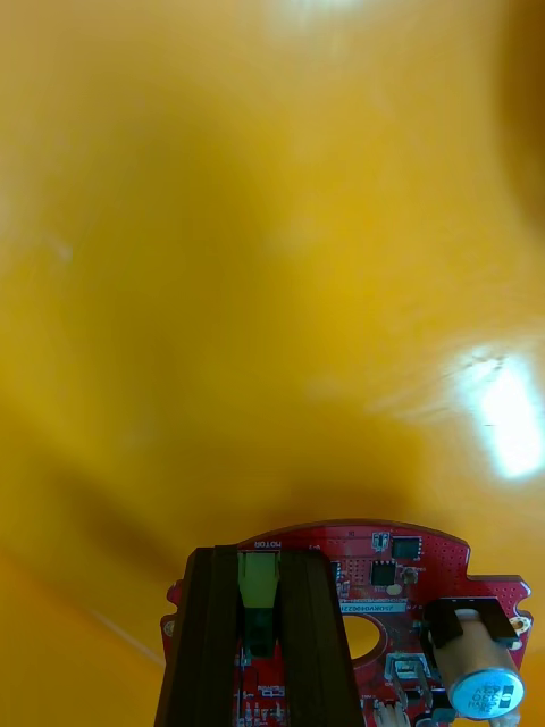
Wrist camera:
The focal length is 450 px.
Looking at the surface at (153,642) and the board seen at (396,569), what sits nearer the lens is the board seen at (396,569).
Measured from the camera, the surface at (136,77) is 7.4 cm away.
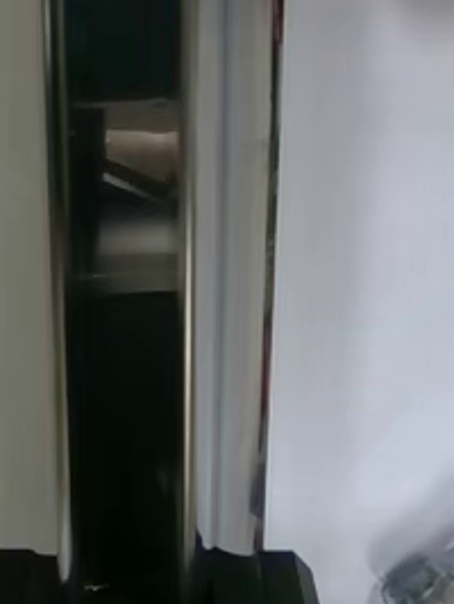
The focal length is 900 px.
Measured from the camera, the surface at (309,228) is 10.5 cm away.
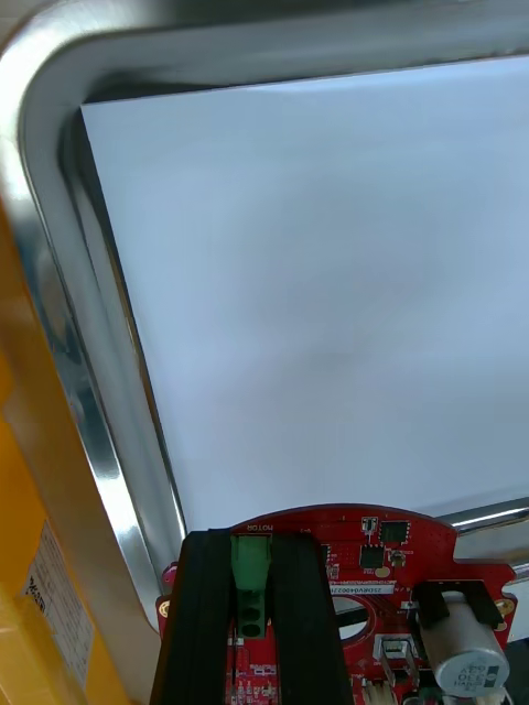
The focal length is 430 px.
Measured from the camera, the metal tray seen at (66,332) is 13.5 cm away.
